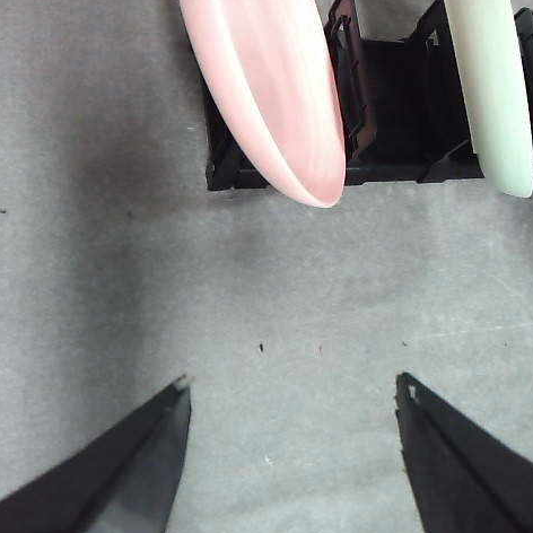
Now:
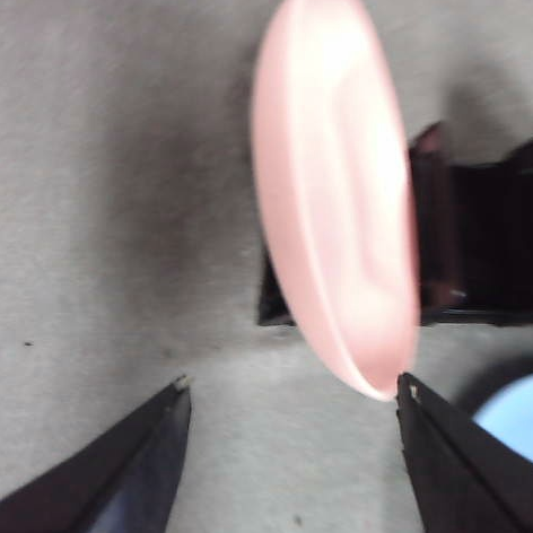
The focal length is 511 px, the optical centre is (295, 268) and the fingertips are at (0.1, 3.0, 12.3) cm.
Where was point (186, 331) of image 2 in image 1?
[144, 197]
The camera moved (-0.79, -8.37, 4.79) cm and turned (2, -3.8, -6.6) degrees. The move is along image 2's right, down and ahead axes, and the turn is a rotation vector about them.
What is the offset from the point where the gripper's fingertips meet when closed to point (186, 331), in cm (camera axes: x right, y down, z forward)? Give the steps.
In image 1: (144, 197)
Lens distortion: small
Corrected for the turn = (144, 197) rotated by (-2, 3.8, 6.6) degrees = (189, 202)
Shift in y = 202 − 331 = -129 px
Pixels from centre = 202 − 268 = -66 px
Depth = (focal length × move down − pixels from centre × move ahead) ÷ shift = (511 × (-8.37) − (-66) × 4.79) ÷ (-129) = (-4277.07 − (-316.14)) ÷ (-129) = -3960.93 ÷ (-129) = 30.7 cm
Right of the camera = (x − centre x) × depth ÷ focal length = (186 − 295) × 30.7 ÷ 511 = -6.5 cm
Down from the camera = (y − centre y) × depth ÷ focal length = (331 − 268) × 30.7 ÷ 511 = 3.8 cm
Offset = (right, down, depth) − fingertips = (-6.5, 3.8, 30.7) − (0.1, 3.0, 12.3) = (-6.6, 0.8, 18.4) cm
Between the fingers? no
